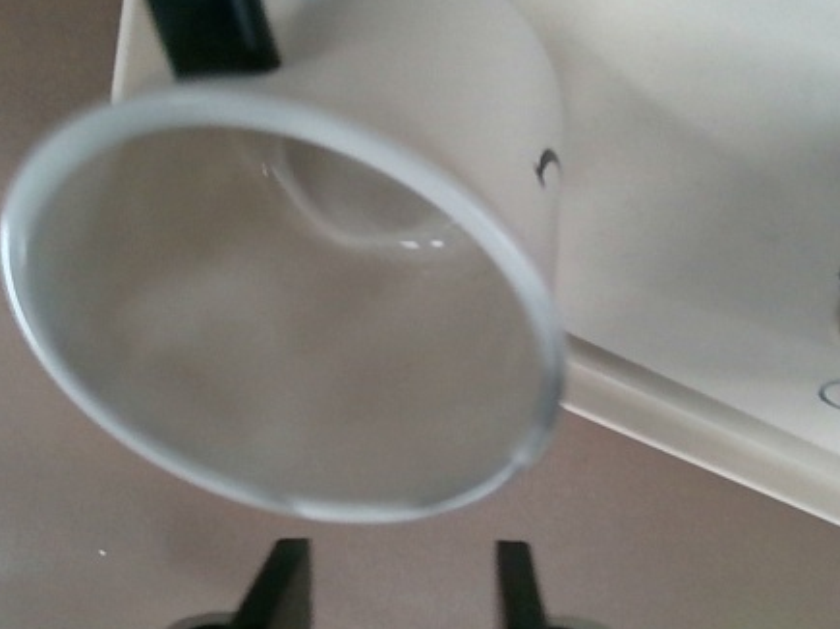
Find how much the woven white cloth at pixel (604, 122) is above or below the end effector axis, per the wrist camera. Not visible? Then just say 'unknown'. unknown
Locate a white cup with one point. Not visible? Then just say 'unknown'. (423, 68)
